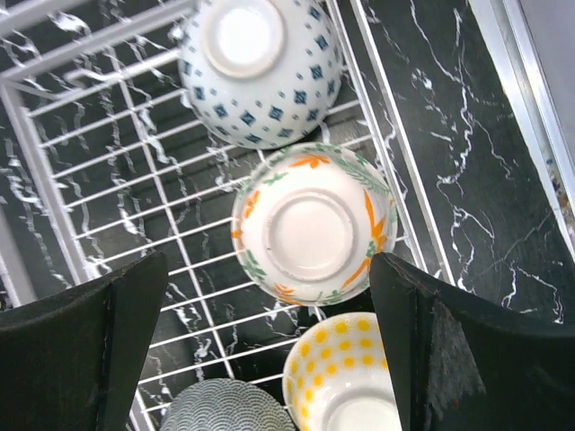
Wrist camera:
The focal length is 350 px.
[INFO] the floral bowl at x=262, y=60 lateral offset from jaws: Left 0.005 meters
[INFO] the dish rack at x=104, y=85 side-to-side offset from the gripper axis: Left 0.155 meters
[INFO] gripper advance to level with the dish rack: 0.217 meters
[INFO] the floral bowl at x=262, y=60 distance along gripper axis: 0.119 meters
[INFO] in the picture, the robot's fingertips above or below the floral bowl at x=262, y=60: Below
